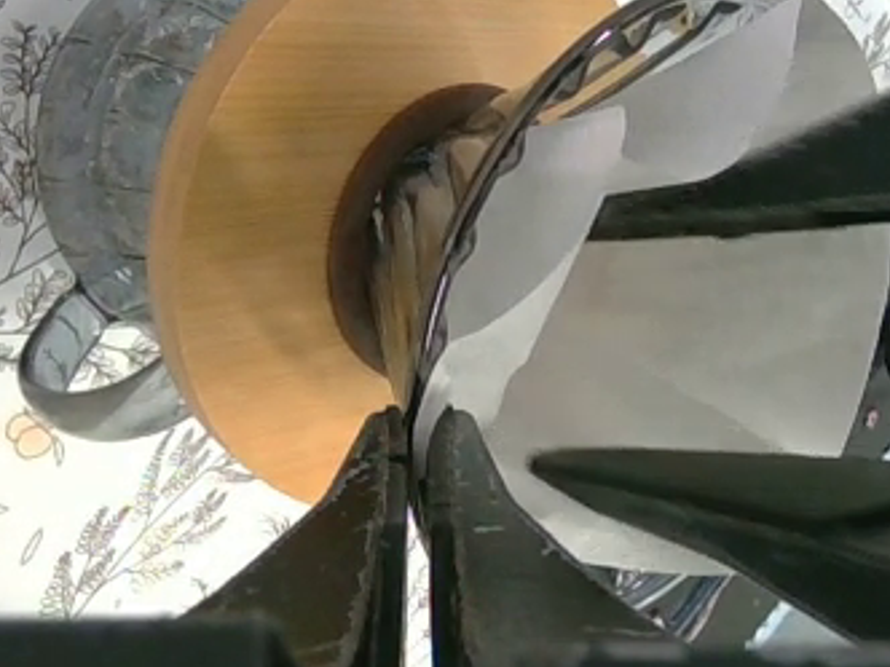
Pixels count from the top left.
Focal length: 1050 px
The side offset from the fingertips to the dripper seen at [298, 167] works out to 0.021 m left.
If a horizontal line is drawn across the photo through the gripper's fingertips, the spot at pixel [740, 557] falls below it.
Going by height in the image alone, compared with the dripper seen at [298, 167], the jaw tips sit lower.
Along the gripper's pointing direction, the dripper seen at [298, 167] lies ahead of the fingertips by 0.053 m.
